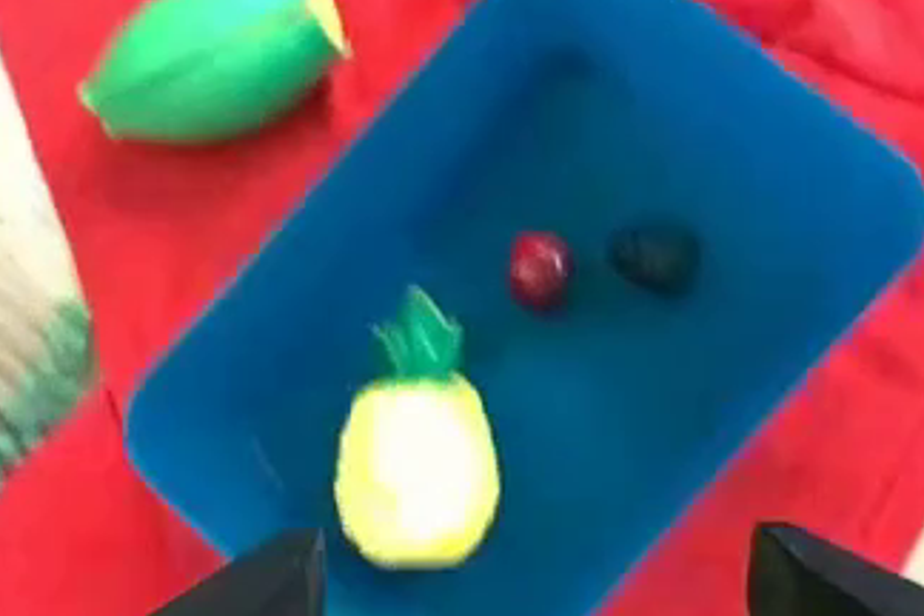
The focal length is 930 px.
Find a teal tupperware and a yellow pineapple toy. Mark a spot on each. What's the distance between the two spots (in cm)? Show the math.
Teal tupperware: at (757, 149), depth ≈ 26.3 cm
Yellow pineapple toy: at (420, 463), depth ≈ 24.7 cm
Gap in the image plane ≈ 13.0 cm
Depth gap = 26.3 - 24.7 = 1.6 cm
Total distance = √(gap in the image plane² + depth gap²) = √(13.0² + 1.6²) = 13.1 cm
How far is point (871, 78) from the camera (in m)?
0.279
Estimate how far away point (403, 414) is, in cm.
25.2
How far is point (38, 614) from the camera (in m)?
0.307
